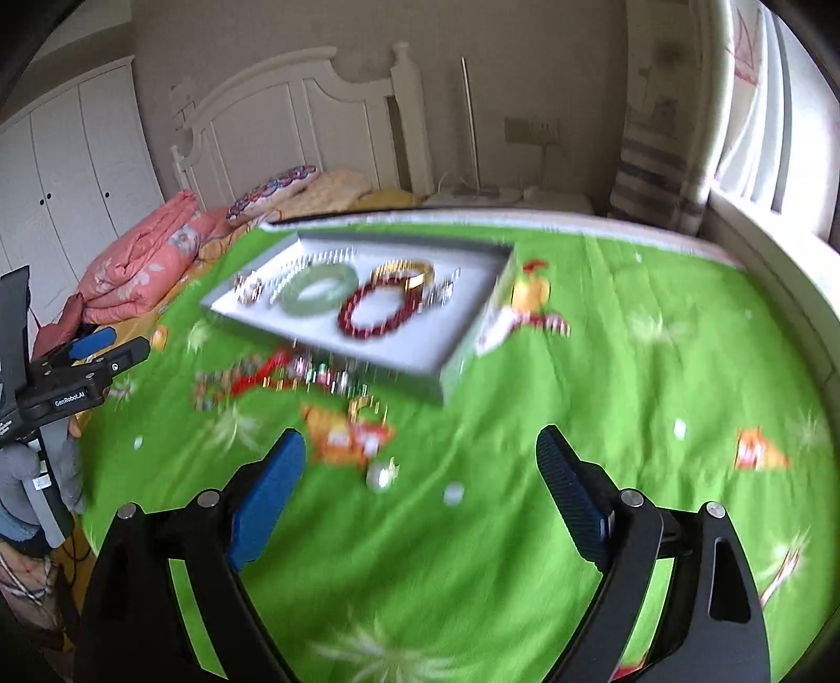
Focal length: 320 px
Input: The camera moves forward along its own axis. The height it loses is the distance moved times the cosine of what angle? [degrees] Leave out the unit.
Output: 49
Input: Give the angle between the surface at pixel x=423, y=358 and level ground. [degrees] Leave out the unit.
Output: 1
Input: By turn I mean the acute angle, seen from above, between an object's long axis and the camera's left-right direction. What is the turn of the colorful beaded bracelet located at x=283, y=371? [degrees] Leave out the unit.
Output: 1
